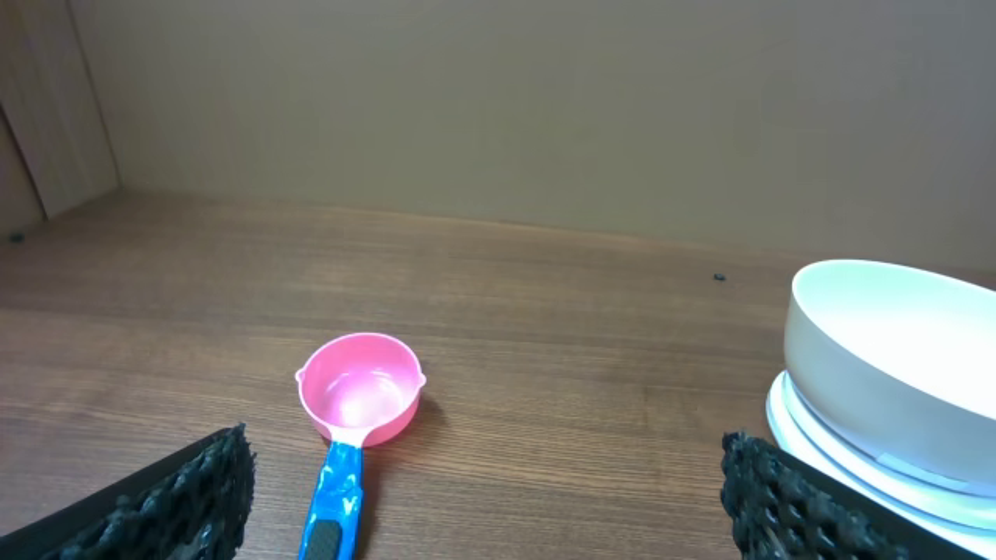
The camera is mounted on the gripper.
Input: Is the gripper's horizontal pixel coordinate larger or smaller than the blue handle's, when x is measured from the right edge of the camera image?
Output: smaller
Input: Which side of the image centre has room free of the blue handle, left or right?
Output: right
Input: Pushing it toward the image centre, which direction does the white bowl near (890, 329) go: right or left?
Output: left
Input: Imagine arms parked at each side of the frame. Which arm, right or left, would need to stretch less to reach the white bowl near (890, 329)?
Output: right
